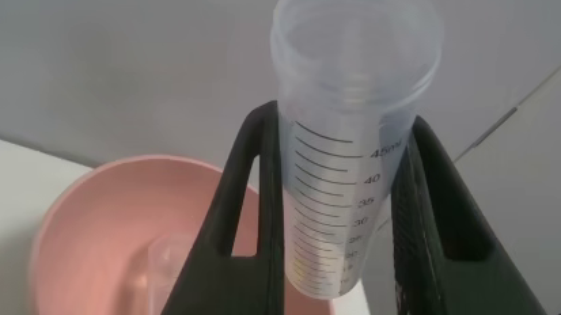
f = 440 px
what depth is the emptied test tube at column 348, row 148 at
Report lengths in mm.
103

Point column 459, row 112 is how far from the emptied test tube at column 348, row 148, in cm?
24.5

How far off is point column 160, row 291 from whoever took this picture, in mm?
250

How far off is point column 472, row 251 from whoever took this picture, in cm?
8.1

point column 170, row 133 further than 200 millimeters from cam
yes

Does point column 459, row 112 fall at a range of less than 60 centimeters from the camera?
yes

